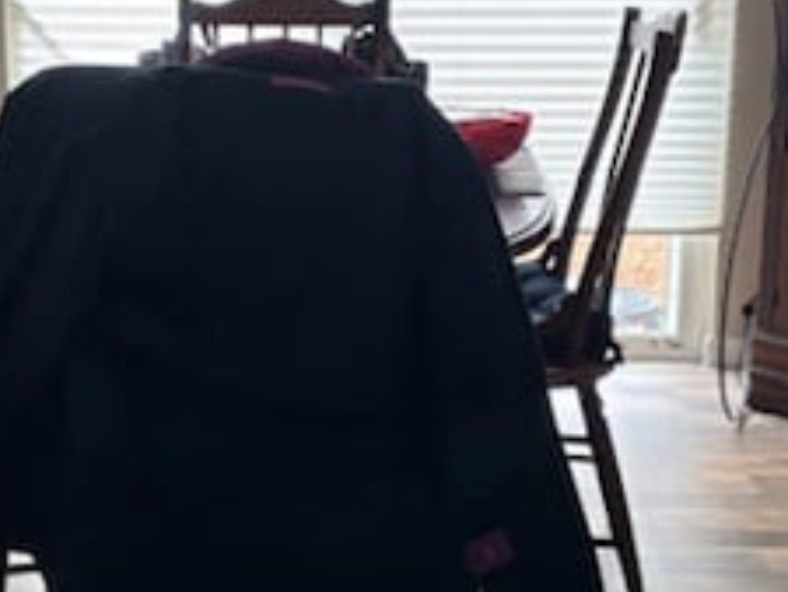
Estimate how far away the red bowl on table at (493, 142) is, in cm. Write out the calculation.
Opposite edges: (453, 123), (533, 123)
Physical size ≈ 14.1 cm
Apparent size = 533 − 453 = 80 px
Focal length ≈ 1590 px
Depth = focal length × physical size ÷ apparent size = 1590 × 14.1 ÷ 80 = 280.2 cm
